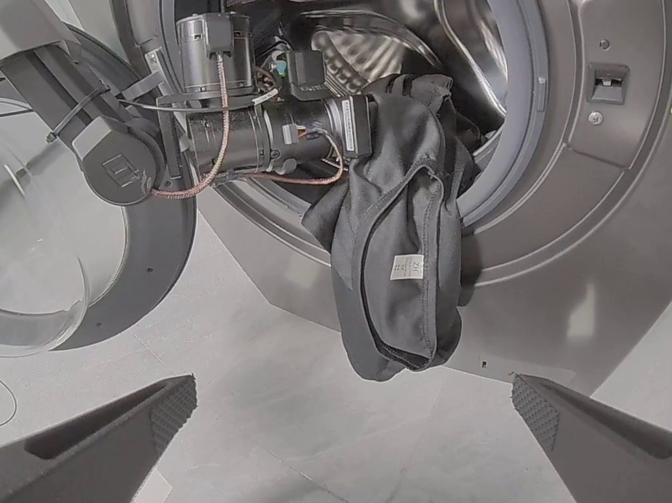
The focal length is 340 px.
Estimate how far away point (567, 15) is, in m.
0.14
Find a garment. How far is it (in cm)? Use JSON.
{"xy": [391, 226], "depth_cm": 27.9}
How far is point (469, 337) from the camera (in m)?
0.39
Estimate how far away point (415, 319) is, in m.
0.28
